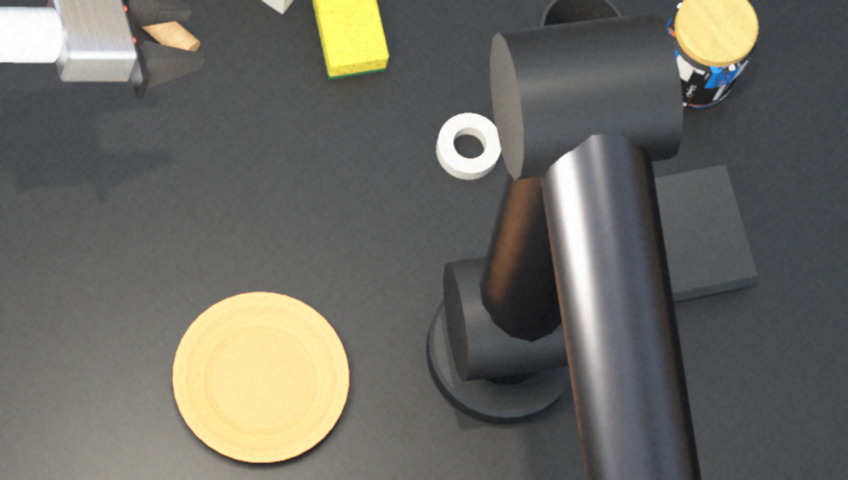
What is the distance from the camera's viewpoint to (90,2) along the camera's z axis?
5.983 ft

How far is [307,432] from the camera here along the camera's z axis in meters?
2.027

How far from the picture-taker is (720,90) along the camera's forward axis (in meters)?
2.140

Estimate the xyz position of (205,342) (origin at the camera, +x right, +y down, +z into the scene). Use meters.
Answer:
(-0.196, 0.092, 2.046)

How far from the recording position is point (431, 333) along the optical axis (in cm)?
204.9

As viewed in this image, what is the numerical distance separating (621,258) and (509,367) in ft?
1.280

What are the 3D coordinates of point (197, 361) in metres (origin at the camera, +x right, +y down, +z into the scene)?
(-0.202, 0.108, 2.041)

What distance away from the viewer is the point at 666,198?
2.113 m

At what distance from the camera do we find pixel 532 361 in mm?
1932

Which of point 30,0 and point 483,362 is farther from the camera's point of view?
point 30,0

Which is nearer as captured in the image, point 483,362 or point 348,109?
point 483,362

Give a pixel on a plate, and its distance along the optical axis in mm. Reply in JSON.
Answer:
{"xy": [260, 377], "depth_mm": 2050}

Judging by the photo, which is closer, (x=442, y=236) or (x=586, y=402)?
(x=586, y=402)

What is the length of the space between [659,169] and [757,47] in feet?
0.535

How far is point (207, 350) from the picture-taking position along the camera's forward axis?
2.047m

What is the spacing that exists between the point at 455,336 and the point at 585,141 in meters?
0.434

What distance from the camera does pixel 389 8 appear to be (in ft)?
7.150

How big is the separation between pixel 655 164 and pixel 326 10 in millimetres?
342
